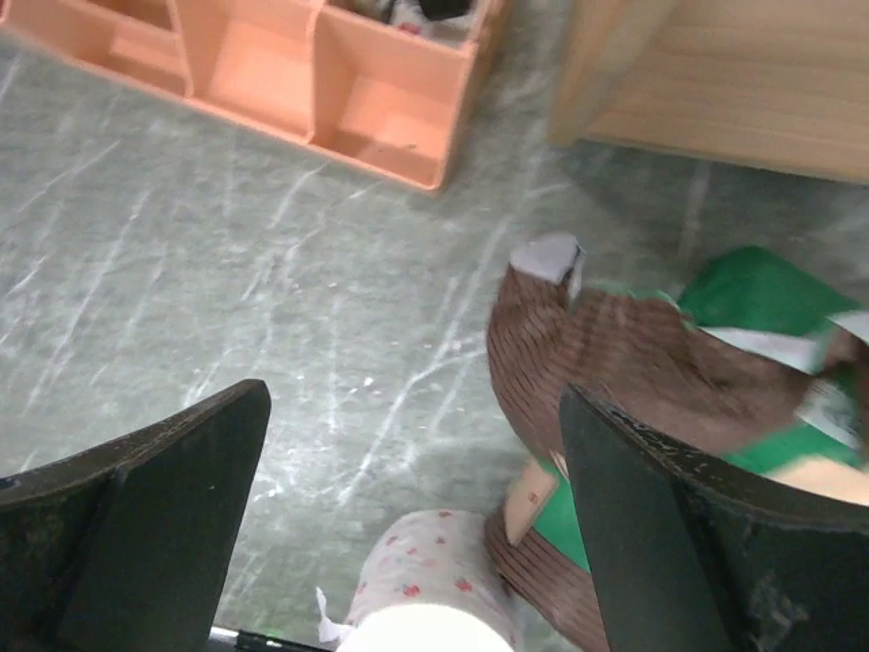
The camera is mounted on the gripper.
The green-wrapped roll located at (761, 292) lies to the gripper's right.
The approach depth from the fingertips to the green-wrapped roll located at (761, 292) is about 99 mm.
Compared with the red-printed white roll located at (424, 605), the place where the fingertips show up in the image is higher.
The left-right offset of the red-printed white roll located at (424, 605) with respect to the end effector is 5 mm to the left.
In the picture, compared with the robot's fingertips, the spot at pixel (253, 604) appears lower.
